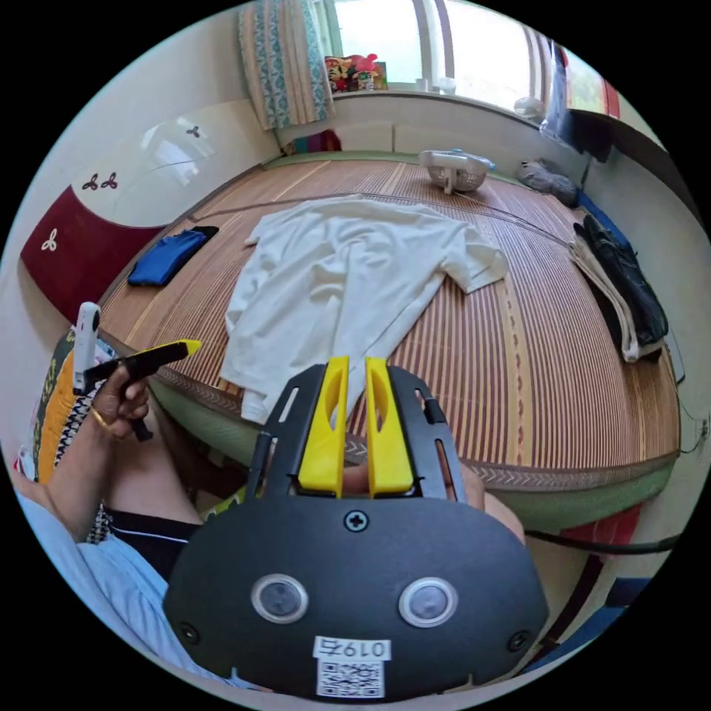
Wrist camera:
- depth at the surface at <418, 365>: 30 cm
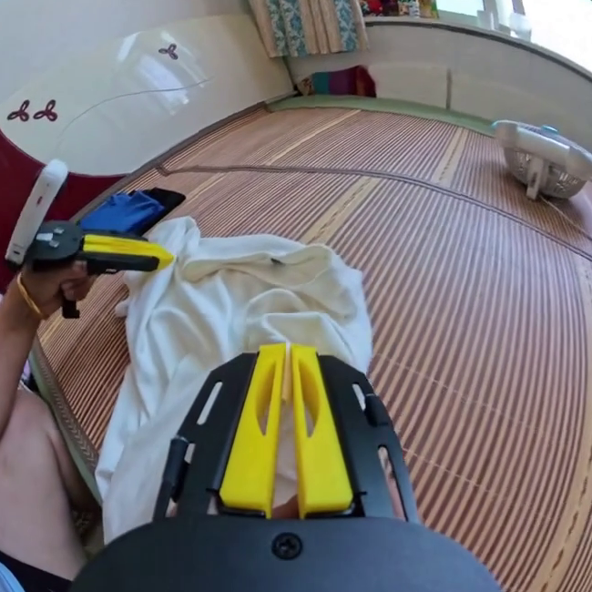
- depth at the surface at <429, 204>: 44 cm
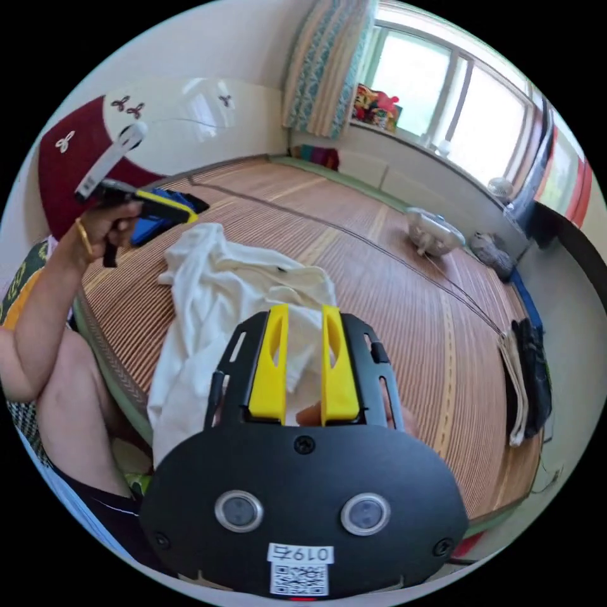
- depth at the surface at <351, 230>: 63 cm
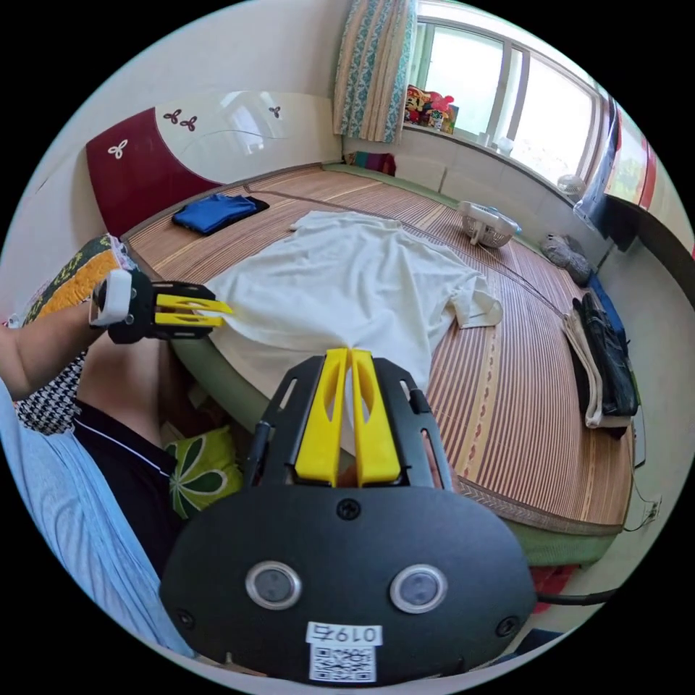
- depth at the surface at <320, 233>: 55 cm
